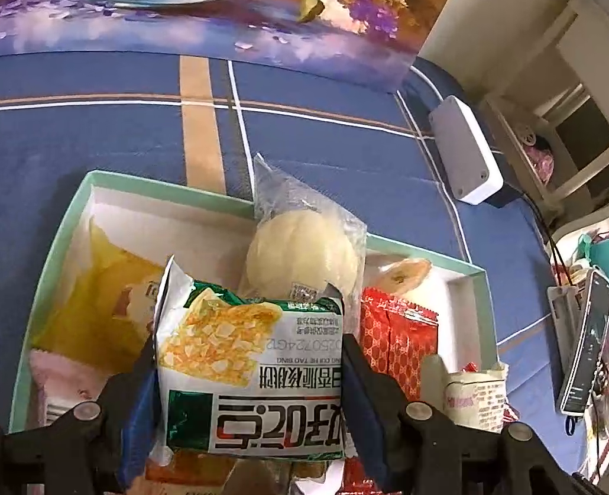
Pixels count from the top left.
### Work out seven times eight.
Fifty-six

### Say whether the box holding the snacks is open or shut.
Open

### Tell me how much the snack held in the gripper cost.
I can't tell what the snack cost from this photo.

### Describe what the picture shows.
A black gripper holds a green and white snack packet above an open box of wrapped snacks on a blue checked tablecloth.

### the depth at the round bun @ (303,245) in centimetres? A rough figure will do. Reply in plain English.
17 cm, roughly.

